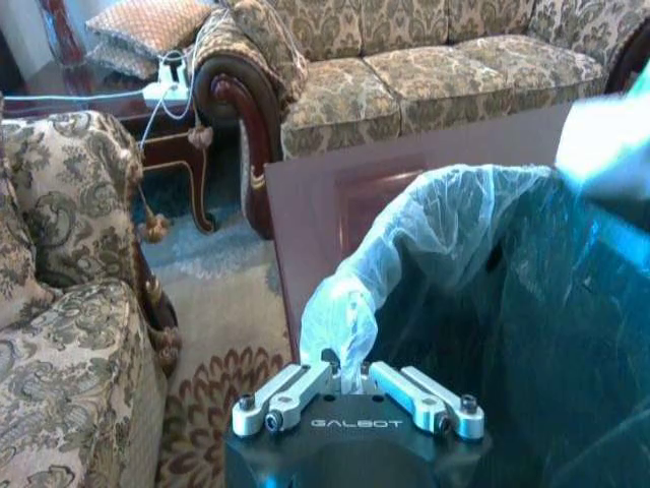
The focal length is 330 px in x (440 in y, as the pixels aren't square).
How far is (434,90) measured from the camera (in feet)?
4.69

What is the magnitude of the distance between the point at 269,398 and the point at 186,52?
4.927 ft

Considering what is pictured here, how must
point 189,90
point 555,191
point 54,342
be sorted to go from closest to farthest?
point 555,191, point 54,342, point 189,90

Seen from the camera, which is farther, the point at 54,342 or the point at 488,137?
the point at 488,137

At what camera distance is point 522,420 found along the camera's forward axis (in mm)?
278

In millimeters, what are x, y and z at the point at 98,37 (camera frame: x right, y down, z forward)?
(-1081, -724, 1523)

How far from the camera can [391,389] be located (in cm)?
14.5

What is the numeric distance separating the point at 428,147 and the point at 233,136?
840mm

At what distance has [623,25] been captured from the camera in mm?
1543

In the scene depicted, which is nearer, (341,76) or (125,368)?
(125,368)

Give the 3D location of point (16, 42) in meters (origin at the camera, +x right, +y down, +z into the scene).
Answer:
(-1.689, -0.815, 1.773)

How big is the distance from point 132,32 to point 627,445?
1.79 m

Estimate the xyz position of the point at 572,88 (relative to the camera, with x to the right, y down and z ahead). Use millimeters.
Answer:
(1143, -549, 1544)

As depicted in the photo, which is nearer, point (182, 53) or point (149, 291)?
point (149, 291)

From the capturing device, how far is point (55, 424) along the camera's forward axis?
57.0 cm

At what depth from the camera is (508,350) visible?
0.905 feet

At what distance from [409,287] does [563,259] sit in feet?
0.38

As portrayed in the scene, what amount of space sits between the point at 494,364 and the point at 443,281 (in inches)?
3.55

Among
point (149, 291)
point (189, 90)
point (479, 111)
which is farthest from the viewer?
point (479, 111)

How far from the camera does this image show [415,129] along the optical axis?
1.46 m

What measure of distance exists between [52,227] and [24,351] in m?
0.23

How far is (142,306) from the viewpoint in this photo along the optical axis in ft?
3.15

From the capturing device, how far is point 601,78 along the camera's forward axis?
1581mm
